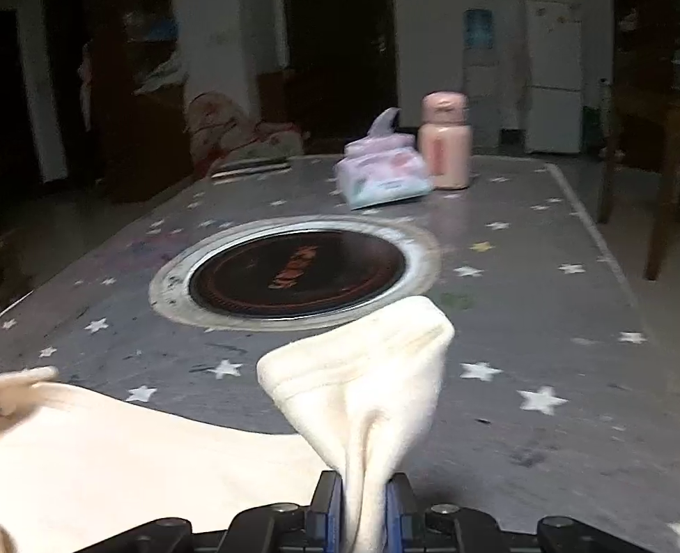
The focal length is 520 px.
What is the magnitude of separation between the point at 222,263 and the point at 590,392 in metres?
0.423

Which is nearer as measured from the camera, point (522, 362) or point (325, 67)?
point (522, 362)

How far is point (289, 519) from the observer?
0.301 feet

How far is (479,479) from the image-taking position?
0.861ft

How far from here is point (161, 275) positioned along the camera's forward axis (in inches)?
22.52

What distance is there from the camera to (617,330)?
1.290 feet

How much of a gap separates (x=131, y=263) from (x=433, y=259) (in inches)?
14.75

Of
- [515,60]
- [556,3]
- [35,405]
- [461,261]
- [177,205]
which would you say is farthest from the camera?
[515,60]

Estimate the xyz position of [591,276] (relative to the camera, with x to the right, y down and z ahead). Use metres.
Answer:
(0.257, -0.007, 0.490)

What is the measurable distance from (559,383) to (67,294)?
53.0cm

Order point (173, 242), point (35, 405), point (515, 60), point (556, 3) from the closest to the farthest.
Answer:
1. point (35, 405)
2. point (173, 242)
3. point (556, 3)
4. point (515, 60)

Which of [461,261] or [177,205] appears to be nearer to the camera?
[461,261]

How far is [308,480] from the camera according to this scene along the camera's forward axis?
245 millimetres

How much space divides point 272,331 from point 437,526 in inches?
13.82

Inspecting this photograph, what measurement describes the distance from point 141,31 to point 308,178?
137.76 inches

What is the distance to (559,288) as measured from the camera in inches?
18.38

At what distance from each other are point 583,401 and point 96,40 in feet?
13.437

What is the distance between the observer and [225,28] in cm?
389.0

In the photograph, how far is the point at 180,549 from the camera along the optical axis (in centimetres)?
7.5

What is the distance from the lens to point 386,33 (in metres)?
4.502

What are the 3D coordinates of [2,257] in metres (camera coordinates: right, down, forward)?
(-1.556, -0.148, 2.031)

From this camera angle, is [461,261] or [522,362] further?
[461,261]

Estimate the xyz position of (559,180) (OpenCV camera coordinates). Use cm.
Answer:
(39.0, -18.4, 86.5)
